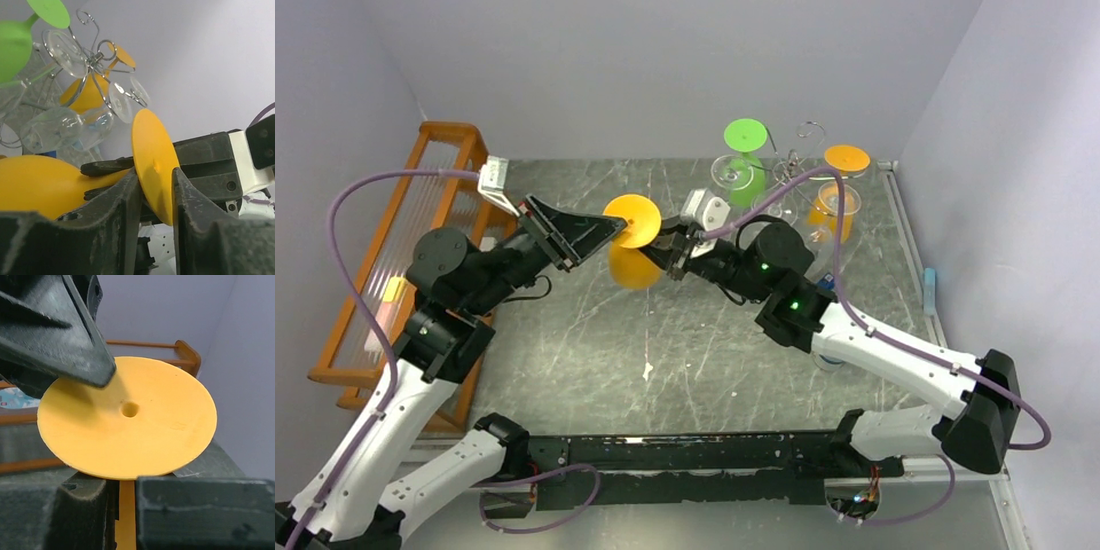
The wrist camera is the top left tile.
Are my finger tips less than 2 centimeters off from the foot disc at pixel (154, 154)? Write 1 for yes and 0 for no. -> 1
